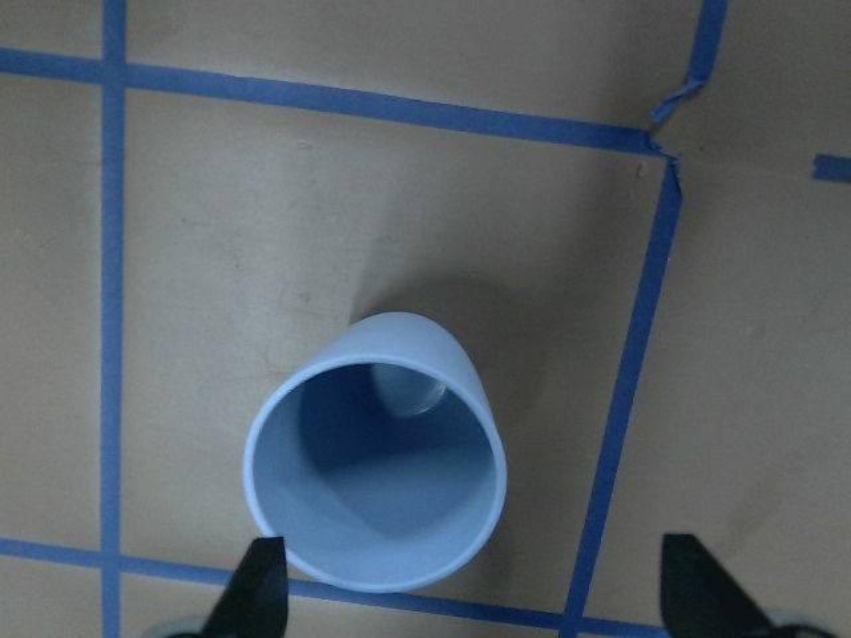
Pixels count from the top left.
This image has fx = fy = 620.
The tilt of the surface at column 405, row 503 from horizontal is 84 degrees.
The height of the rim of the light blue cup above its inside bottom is 10.3 cm.
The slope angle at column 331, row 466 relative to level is 83 degrees.
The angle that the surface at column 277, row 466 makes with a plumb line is 3 degrees.
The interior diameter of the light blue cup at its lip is 7.5 cm.
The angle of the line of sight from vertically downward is 15 degrees.
